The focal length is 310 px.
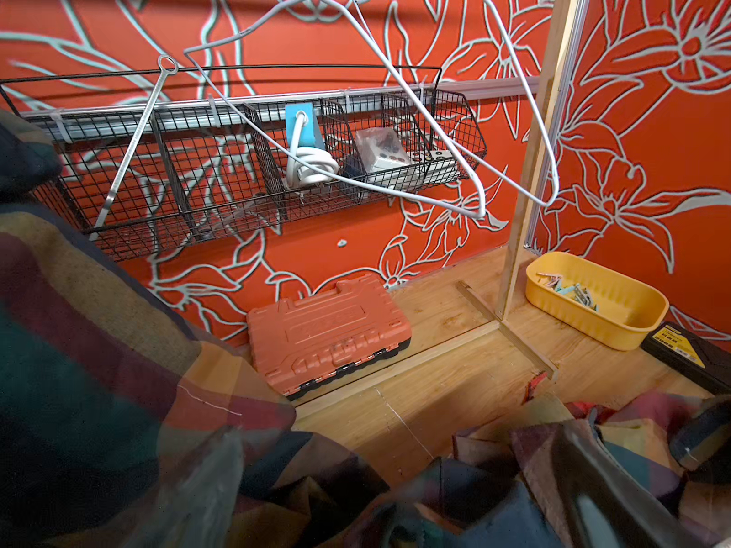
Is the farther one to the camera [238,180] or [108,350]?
[238,180]

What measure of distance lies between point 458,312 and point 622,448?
1.358 ft

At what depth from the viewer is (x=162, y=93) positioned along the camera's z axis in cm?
42.5

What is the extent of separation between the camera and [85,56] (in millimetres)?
383

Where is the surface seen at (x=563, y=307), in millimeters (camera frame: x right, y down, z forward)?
(402, 63, 584)

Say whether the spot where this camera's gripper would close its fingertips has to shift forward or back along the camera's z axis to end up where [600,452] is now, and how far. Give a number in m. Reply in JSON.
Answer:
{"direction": "back", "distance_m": 0.021}

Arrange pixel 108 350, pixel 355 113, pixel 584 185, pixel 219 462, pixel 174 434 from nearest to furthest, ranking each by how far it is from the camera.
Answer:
1. pixel 219 462
2. pixel 108 350
3. pixel 174 434
4. pixel 355 113
5. pixel 584 185

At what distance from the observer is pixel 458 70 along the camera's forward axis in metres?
0.577

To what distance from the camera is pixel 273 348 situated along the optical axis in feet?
1.774

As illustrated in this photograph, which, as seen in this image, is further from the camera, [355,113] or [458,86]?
[458,86]

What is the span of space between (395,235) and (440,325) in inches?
8.59

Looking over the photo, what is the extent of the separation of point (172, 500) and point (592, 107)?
919 millimetres

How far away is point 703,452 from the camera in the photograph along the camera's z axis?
0.232 metres

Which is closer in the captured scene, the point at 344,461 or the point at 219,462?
the point at 219,462

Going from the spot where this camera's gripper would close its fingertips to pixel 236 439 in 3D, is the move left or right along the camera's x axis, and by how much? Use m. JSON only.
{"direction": "left", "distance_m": 0.050}

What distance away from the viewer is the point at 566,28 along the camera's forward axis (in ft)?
1.072

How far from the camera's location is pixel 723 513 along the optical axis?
0.194 metres

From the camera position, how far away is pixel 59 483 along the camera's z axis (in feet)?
0.553

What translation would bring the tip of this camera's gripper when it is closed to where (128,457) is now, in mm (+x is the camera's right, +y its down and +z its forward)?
(-153, 56, 110)

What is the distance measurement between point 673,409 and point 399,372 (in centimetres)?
36.4

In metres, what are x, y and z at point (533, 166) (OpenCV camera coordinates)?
(0.244, -0.145, 0.416)

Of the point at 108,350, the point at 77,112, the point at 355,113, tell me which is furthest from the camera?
the point at 355,113

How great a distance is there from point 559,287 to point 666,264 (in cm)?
22.4

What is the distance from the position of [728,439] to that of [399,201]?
57.0cm

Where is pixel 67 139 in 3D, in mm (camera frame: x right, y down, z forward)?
(-335, -144, 385)

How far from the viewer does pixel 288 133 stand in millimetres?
355

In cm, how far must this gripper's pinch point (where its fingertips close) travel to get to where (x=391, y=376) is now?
45.5
